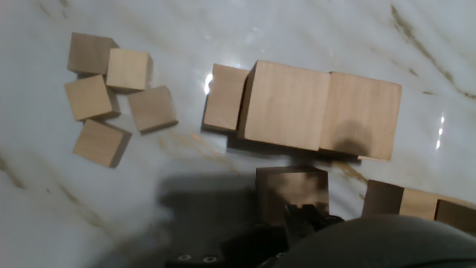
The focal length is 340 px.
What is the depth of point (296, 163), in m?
0.309
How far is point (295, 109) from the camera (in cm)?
20.9
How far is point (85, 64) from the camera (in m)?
0.259
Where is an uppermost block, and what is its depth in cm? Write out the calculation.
Position in the image: (88, 60)
Edge pixels: (69, 52), (109, 58)
Apparent size = √((109 - 69)² + (58 - 52)²) = 40 px
Physical size ≈ 3.0 cm
Distance = focal length × physical size / apparent size = 340 × 3.0 / 40 = 25.5 cm
